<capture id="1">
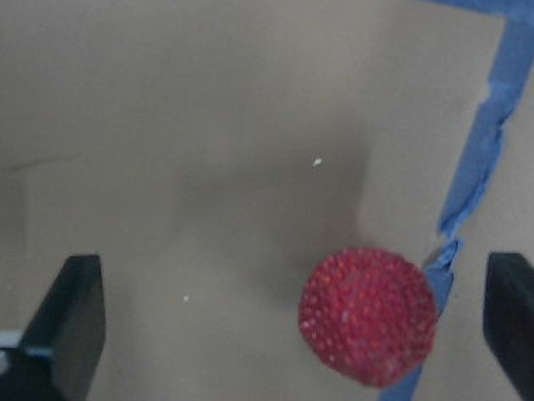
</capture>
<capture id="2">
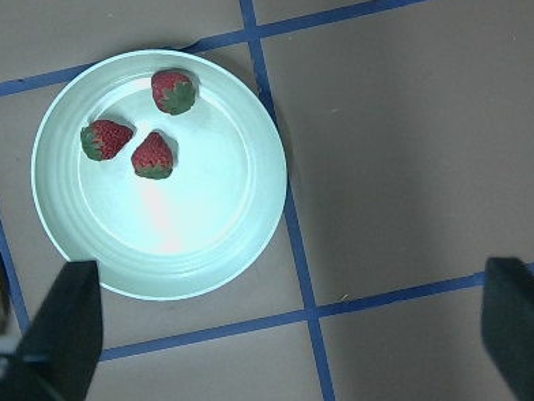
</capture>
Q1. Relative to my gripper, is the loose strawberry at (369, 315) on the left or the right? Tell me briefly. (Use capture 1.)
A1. Right, as far as I can tell.

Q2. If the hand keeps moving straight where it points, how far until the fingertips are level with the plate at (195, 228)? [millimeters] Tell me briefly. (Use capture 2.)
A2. 335 mm forward.

